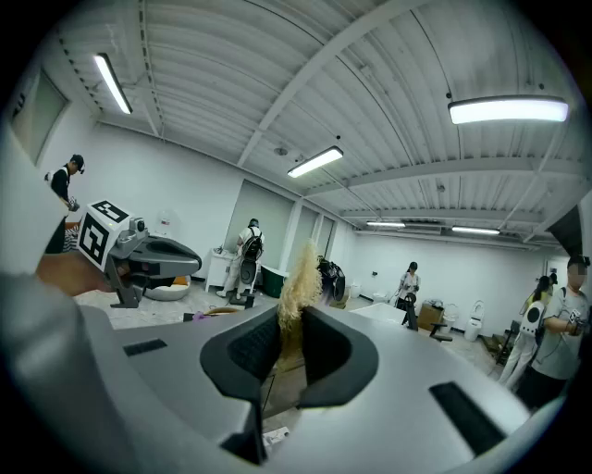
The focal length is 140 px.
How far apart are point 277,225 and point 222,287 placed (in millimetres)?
2080

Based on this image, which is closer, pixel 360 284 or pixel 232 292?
pixel 232 292

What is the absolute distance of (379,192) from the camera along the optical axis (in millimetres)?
2751

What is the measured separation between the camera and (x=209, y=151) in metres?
2.37

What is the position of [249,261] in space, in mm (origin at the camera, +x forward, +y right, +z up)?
(2450, -861, -486)

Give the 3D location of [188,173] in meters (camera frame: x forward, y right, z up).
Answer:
(2.373, -2.287, 1.298)

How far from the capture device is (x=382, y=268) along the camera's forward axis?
4376mm

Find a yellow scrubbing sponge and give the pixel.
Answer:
[299, 275]

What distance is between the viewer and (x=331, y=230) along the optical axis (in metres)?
4.99

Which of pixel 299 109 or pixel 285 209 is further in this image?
pixel 285 209

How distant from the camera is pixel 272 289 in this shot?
3158 mm

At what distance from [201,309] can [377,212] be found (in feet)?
15.13

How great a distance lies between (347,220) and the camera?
505.0 centimetres

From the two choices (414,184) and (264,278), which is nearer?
(414,184)

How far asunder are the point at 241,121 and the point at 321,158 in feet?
4.19

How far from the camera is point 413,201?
2.57 metres

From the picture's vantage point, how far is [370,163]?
2.00 meters

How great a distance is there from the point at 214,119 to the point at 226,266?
260.9 centimetres
